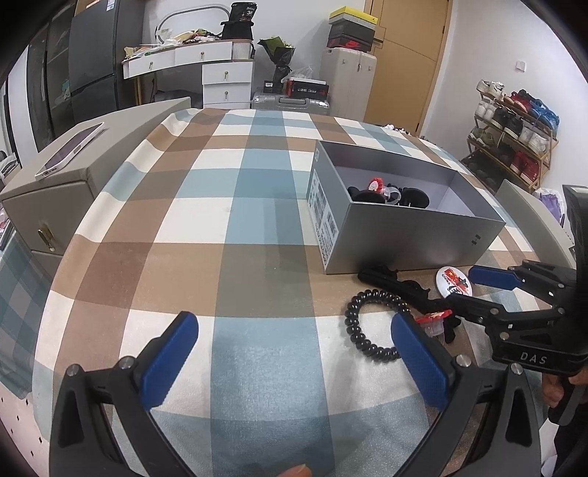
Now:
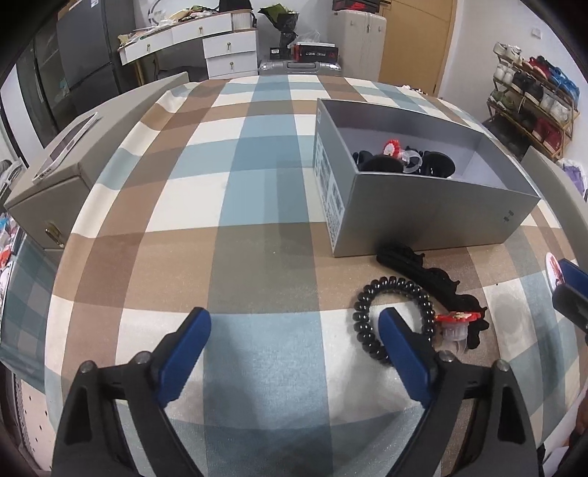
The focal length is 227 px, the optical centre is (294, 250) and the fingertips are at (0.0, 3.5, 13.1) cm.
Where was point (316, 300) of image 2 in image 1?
[311, 308]
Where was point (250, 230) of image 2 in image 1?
[252, 248]
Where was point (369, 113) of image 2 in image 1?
[358, 155]
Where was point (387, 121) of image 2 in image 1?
[373, 162]
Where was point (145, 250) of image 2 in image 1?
[153, 259]
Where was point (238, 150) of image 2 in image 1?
[239, 179]
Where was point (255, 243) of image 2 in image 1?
[256, 260]
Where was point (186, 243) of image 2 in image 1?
[193, 256]
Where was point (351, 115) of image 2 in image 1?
[343, 156]
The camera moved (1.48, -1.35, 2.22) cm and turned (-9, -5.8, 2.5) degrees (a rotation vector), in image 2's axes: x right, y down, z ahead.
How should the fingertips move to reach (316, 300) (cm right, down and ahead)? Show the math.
Match in image 1: (311, 308)
Lens distortion: small
With the camera's turn undone = (311, 308) rotated by (9, 5.8, -2.5) degrees = (335, 270)
Disparity in y = 270 − 300 = -30 px
Pixels from centre = 270 − 250 = 20 px
Depth = (focal length × move down − pixels from centre × move ahead) ÷ disparity = (227 × (-1.35) − 20 × 2.22) ÷ (-30) = (-306.45 − 44.4) ÷ (-30) = -350.85 ÷ (-30) = 11.7 cm
Right of the camera = (x − centre x) × depth ÷ focal length = (316 − 294) × 11.7 ÷ 227 = 1.1 cm
Down from the camera = (y − centre y) × depth ÷ focal length = (300 − 250) × 11.7 ÷ 227 = 2.6 cm
Offset = (right, down, depth) − fingertips = (1.1, 2.6, 11.7) − (0.0, 3.5, 13.1) = (1.1, -0.9, -1.4) cm
Would closing now pinch that exact spot? maybe
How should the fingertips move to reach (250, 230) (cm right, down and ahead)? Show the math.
Match in image 1: (252, 248)
Lens distortion: small
With the camera's turn undone = (252, 248) rotated by (9, 5.8, -2.5) degrees = (274, 214)
Disparity in x = 274 − 250 = 24 px
Pixels from centre = 274 − 294 = -20 px
Depth = (focal length × move right − pixels from centre × move ahead) ÷ disparity = (227 × 1.48 − (-20) × 2.22) ÷ 24 = (335.96 − (-44.4)) ÷ 24 = 380.36 ÷ 24 = 15.8 cm
Right of the camera = (x − centre x) × depth ÷ focal length = (250 − 294) × 15.8 ÷ 227 = -3.1 cm
Down from the camera = (y − centre y) × depth ÷ focal length = (230 − 250) × 15.8 ÷ 227 = -1.4 cm
Offset = (right, down, depth) − fingertips = (-3.1, -1.4, 15.8) − (0.0, 3.5, 13.1) = (-3.1, -4.9, 2.7) cm
Would closing now pinch that exact spot? no
